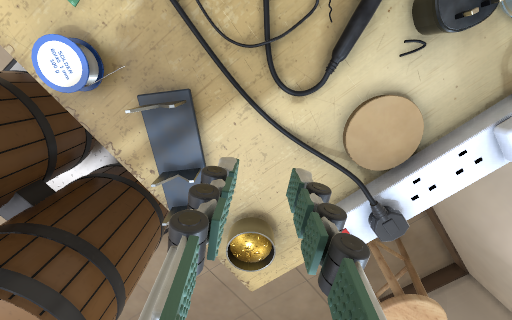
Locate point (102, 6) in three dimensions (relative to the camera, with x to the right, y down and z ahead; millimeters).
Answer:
(-154, -154, 236)

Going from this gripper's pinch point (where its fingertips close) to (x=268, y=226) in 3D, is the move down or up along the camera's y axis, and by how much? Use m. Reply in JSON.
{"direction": "down", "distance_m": 0.071}

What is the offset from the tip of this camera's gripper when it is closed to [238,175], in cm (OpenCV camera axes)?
(-2.7, 0.1, 15.2)

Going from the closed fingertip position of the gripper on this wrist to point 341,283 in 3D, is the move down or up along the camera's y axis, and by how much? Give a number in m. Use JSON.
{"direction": "down", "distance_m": 0.025}

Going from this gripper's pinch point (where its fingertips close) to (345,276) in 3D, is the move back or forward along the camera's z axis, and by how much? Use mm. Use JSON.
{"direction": "back", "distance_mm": 66}

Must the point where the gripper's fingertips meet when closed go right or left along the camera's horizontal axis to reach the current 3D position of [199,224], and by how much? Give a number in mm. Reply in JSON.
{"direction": "left", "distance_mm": 26}

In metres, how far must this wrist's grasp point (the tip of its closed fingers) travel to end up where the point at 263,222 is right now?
0.18

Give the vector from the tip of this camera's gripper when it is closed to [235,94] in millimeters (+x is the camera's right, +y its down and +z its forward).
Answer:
(-28, -94, 118)

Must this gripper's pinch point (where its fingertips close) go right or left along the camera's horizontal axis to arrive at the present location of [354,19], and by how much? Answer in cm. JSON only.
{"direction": "right", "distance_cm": 9.1}

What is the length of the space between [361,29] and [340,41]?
21 millimetres

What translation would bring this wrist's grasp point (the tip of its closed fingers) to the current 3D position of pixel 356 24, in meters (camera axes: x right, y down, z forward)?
(0.092, -0.151, 0.079)

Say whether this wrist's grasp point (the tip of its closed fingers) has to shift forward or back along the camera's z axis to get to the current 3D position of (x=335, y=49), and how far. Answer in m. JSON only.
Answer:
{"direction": "forward", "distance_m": 0.092}

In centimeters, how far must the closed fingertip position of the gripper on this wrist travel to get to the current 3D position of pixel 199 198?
5.2

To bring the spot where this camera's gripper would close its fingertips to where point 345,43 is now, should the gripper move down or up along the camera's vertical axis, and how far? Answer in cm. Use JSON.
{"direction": "up", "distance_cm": 13.5}

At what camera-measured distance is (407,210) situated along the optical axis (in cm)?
28.6

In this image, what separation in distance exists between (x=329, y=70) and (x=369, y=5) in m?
0.07

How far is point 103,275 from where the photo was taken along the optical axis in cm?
54.7

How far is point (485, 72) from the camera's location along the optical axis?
0.26 m

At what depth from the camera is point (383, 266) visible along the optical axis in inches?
37.06
